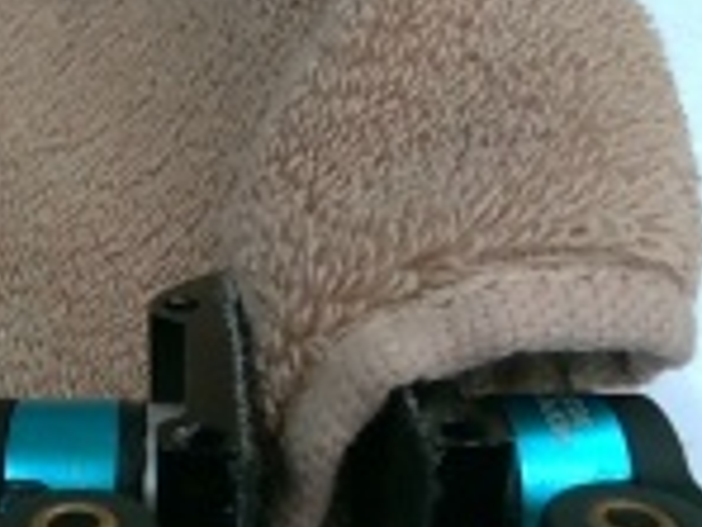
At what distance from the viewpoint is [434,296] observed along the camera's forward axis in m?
0.090

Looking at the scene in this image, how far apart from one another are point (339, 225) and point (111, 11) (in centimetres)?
8.9

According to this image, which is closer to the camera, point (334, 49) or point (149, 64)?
point (334, 49)

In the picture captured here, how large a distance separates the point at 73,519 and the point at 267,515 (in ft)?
0.088

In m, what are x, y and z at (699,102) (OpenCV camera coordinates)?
(0.081, -0.038, 0.264)

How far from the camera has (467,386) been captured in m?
0.093

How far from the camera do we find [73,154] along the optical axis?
16.2 cm

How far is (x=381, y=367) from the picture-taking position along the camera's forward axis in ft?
0.291

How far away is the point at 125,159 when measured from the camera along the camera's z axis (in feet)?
0.520

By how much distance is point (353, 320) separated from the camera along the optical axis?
0.092m

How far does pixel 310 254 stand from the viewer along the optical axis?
9.5 cm

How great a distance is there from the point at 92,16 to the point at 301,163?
8.4 centimetres

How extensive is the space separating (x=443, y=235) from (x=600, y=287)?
1.4 cm

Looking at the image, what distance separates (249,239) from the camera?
10.0 centimetres

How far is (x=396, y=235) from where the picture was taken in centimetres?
9.4

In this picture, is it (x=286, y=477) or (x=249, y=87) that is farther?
(x=249, y=87)

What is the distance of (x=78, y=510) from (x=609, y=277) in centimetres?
4.9

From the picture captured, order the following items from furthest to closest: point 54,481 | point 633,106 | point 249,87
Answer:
1. point 249,87
2. point 633,106
3. point 54,481

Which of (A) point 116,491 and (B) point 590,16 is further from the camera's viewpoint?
(B) point 590,16

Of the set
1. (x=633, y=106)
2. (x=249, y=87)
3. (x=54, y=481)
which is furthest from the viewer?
(x=249, y=87)

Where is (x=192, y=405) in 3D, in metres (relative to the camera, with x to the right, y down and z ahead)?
(-0.013, 0.012, 0.082)

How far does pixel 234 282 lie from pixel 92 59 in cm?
7.9

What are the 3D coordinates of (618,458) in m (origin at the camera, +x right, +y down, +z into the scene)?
(0.020, 0.015, 0.084)
